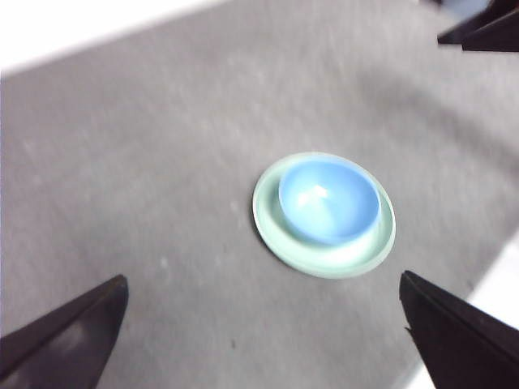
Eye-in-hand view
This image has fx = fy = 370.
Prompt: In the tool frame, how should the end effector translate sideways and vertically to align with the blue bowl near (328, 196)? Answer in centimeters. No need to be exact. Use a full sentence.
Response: To line the gripper up with the blue bowl near (328, 196) in its own frame, it should move 9cm right and 12cm down.

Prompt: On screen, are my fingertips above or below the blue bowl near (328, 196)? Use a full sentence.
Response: In the photo, the fingertips are below the blue bowl near (328, 196).

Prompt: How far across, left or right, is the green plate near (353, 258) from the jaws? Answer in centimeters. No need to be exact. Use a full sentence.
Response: The left/right gap between the gripper fingers and the green plate near (353, 258) measures 12cm right.

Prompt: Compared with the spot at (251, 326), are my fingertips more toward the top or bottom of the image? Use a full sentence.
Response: The fingertips are nearer the top of the image than the spot at (251, 326).

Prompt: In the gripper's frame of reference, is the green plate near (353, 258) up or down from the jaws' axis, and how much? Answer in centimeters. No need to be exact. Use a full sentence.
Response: In the gripper's own frame, the vertical correction needed to align with the green plate near (353, 258) is 19cm down.

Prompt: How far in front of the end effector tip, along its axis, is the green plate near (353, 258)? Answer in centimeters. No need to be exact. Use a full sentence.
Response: The approach depth from the fingertips to the green plate near (353, 258) is about 33cm.

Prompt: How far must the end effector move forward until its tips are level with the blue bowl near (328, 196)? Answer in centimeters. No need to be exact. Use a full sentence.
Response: Along the tool axis, the blue bowl near (328, 196) sits beyond the tool tip by 40cm.

